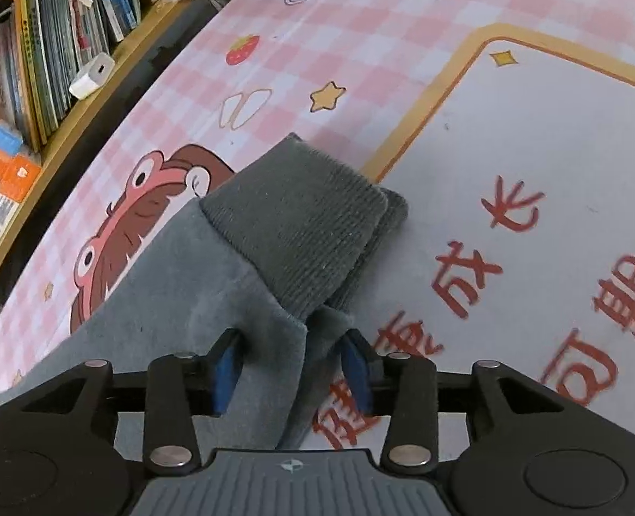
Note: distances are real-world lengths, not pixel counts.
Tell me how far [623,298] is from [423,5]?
220 millimetres

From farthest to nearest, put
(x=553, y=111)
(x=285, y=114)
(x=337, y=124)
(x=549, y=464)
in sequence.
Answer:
1. (x=285, y=114)
2. (x=337, y=124)
3. (x=553, y=111)
4. (x=549, y=464)

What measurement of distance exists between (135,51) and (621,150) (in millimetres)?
466

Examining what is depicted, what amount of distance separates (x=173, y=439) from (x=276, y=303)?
82mm

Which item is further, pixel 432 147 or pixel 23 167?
pixel 23 167

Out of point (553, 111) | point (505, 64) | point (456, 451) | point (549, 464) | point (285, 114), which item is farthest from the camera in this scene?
point (285, 114)

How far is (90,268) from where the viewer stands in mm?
314

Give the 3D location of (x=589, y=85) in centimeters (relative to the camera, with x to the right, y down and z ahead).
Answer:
(13.4, -8.1, 15.2)

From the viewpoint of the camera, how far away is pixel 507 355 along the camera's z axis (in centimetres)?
13.6

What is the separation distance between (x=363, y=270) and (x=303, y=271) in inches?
1.64

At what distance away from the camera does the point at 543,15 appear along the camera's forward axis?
17.8 cm

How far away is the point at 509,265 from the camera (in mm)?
148

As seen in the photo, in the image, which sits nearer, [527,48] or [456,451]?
[456,451]

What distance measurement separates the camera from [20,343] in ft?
1.146

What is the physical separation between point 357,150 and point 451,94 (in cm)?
6.0

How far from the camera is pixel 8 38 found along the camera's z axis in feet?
1.087

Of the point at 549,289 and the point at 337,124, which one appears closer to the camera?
the point at 549,289

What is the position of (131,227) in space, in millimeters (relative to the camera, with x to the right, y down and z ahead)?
(-148, -24, 299)

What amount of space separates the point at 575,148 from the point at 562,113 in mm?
21

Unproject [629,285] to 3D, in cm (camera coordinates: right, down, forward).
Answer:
(11.7, 1.1, 11.9)

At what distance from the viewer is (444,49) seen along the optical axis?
0.207 m

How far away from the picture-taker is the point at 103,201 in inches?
13.70

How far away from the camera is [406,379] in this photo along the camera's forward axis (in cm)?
8.4
